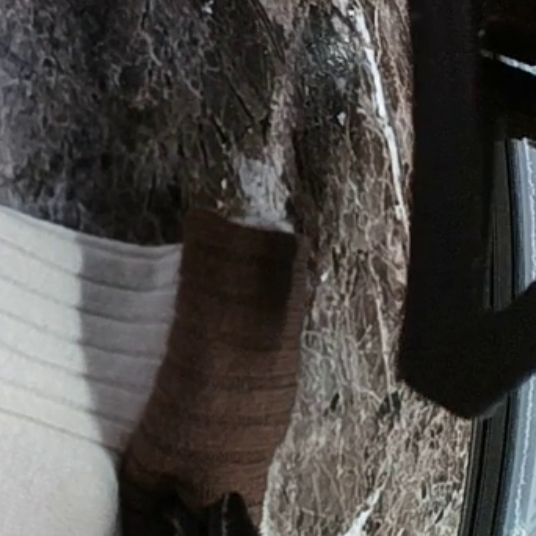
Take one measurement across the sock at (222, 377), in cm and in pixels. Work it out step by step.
True size ≈ 5.2 cm
Edge pixels: (189, 506), (262, 229)
Size in pixels = √((262 - 189)² + (506 - 229)²) = 286 px
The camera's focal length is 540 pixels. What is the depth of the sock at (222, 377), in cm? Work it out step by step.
Depth = focal length × true size / size in pixels = 540 × 5.2 / 286 = 9.8 cm
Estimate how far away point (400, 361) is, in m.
0.073
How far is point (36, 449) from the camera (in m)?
0.088
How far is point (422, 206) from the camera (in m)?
0.070
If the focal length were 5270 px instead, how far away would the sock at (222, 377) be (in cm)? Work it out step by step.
Depth = focal length × true size / size in pixels = 5270 × 5.2 / 286 = 95.8 cm
